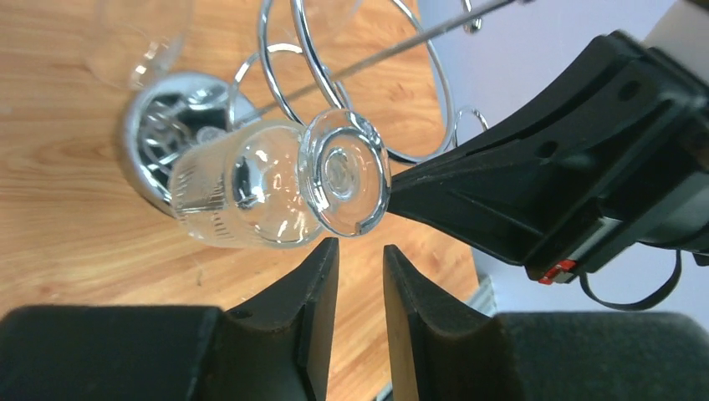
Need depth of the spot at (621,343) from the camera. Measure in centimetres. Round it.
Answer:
About 3 centimetres from the camera.
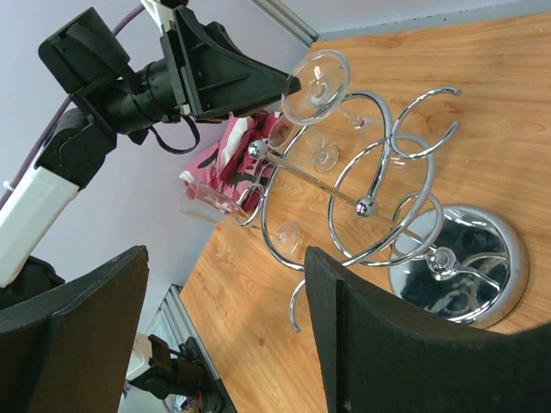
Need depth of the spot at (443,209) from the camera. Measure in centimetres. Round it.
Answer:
About 46 centimetres from the camera.
